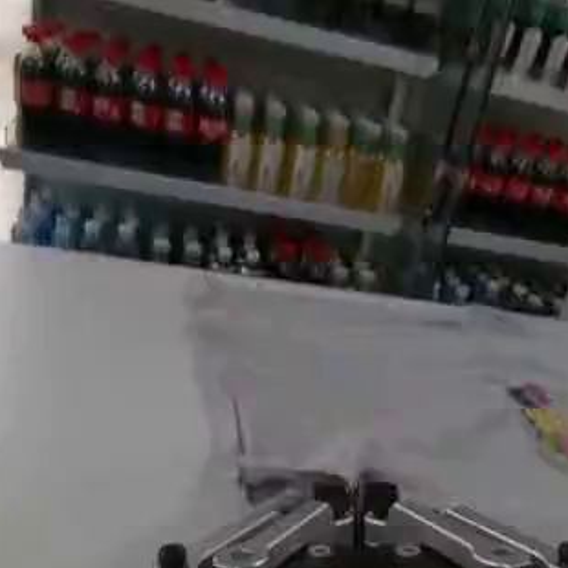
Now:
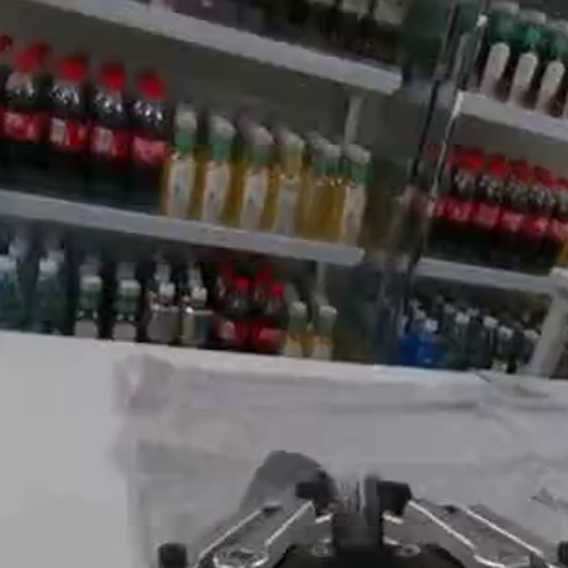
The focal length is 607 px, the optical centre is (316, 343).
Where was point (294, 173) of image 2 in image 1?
[339, 149]
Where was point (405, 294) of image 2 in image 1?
[438, 260]
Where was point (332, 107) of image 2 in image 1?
[379, 91]
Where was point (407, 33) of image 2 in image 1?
[444, 21]
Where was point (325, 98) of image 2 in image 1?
[372, 82]
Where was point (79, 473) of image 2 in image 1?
[162, 336]
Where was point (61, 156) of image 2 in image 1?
[139, 134]
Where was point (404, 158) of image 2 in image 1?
[437, 135]
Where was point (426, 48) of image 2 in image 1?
[460, 34]
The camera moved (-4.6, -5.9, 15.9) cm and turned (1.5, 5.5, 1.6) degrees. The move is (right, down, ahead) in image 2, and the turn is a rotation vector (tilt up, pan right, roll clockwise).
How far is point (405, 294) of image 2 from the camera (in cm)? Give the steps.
In image 1: (438, 260)
Lens distortion: small
With the camera's turn undone = (438, 260) rotated by (-1.5, -5.5, -1.6) degrees = (376, 275)
Shift in x = 376 - 405 = -29 px
Pixels from centre = 376 - 316 = 60 px
Depth = (focal length * move right - pixels from centre * move ahead) / shift = (607 * (-4.6) - 60 * 15.9) / (-29) = (-2792.2 - 954) / (-29) = -3746.2 / (-29) = 129.2 cm
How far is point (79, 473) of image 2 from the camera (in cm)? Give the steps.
In image 1: (162, 336)
Lens distortion: small
With the camera's turn undone = (162, 336) rotated by (-1.5, -5.5, -1.6) degrees = (98, 357)
Shift in y = 357 - 473 = -116 px
Pixels from centre = 357 - 343 = 14 px
Depth = (focal length * move down - pixels from centre * move ahead) / shift = (607 * (-5.9) - 14 * 15.9) / (-116) = (-3581.3 - 222.6) / (-116) = -3803.9 / (-116) = 32.8 cm
